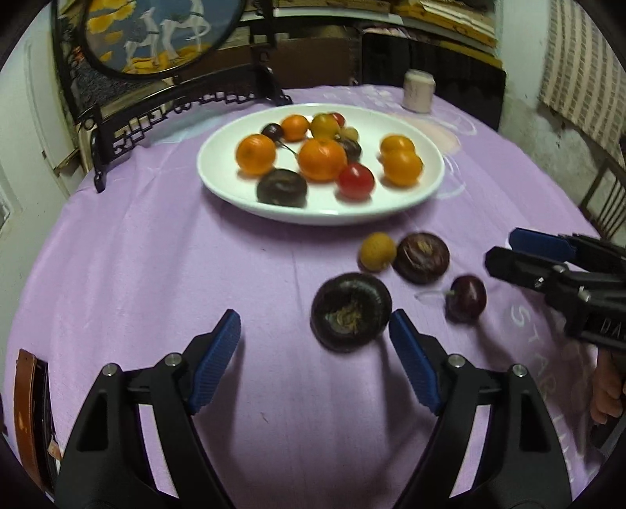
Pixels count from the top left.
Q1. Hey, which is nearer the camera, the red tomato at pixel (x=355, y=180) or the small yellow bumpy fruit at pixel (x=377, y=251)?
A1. the small yellow bumpy fruit

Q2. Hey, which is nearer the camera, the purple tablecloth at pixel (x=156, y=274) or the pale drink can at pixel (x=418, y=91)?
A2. the purple tablecloth

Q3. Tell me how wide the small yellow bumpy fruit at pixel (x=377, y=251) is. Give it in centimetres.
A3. 2.9 centimetres

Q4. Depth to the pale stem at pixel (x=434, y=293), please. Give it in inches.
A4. 5.9 inches

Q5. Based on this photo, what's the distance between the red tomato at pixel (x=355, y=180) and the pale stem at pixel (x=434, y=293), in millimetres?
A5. 104 millimetres

